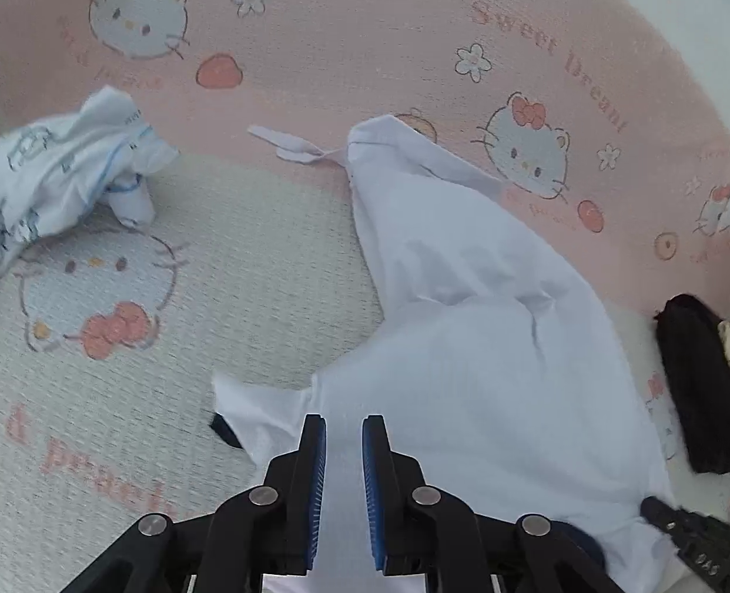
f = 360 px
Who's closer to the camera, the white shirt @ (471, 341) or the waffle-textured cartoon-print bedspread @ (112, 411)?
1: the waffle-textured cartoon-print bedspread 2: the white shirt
1: the waffle-textured cartoon-print bedspread

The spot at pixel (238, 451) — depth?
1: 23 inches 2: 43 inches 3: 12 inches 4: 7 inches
4: 7 inches

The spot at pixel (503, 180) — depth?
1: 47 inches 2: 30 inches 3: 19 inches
3: 19 inches

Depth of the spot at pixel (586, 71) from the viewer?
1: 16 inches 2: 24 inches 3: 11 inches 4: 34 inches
1: 16 inches

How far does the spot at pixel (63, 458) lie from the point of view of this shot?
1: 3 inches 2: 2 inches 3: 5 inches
3: 5 inches

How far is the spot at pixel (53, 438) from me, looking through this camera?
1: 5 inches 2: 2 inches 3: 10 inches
1: 5 inches

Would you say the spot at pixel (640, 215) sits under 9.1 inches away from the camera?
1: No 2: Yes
1: No

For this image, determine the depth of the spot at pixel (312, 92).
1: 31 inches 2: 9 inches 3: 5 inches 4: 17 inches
4: 17 inches

